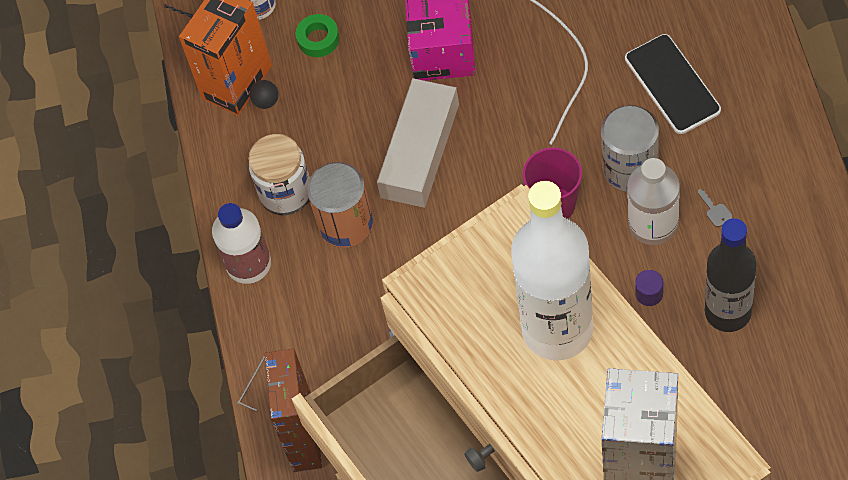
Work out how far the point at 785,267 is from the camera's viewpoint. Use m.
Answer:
2.77m
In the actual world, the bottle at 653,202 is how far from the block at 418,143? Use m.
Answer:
0.34m
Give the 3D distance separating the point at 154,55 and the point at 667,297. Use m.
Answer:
1.61m
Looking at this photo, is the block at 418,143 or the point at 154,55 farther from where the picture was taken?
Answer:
The point at 154,55
